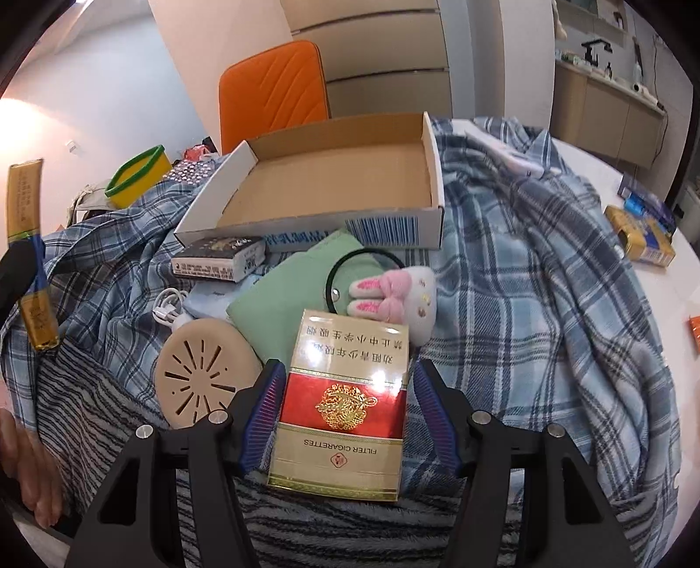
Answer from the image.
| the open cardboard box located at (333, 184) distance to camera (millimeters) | 260 |
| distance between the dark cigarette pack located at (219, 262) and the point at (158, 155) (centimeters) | 38.2 |
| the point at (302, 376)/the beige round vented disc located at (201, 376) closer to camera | point at (302, 376) |
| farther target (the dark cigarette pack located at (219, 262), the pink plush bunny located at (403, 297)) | dark cigarette pack |
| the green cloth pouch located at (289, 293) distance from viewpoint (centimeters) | 15.8 |
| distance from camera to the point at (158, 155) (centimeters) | 34.0 |
